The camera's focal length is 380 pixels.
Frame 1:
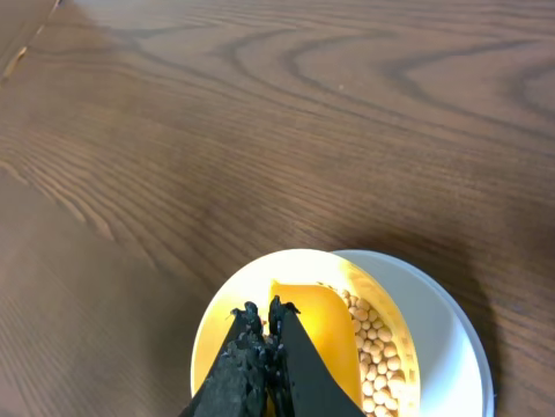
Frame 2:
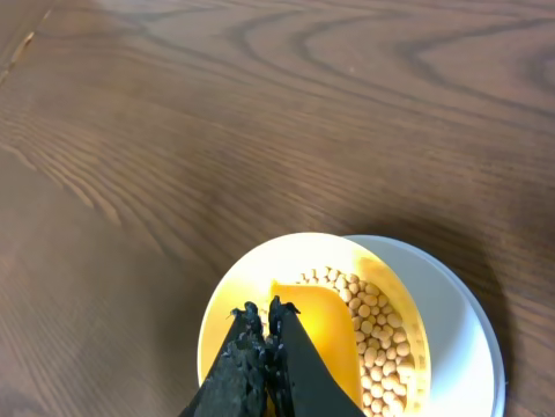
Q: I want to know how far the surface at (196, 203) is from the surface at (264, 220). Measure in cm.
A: 7.7
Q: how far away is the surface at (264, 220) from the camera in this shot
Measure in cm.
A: 31.7
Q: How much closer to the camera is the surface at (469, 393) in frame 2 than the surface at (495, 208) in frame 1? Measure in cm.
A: 6.7
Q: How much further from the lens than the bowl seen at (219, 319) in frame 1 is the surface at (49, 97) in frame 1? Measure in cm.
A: 35.1
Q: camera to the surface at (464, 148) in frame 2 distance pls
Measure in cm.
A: 27.0
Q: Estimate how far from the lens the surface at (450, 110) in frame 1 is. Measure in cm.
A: 29.3
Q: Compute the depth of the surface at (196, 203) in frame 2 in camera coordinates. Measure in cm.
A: 35.5
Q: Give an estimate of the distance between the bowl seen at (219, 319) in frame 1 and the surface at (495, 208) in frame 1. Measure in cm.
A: 19.2
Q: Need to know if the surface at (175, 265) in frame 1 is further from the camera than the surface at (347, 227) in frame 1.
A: Yes
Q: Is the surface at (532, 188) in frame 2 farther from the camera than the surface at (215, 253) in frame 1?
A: No
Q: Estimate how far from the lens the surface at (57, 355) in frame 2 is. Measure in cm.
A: 36.1
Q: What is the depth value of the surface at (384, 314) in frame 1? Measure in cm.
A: 17.7
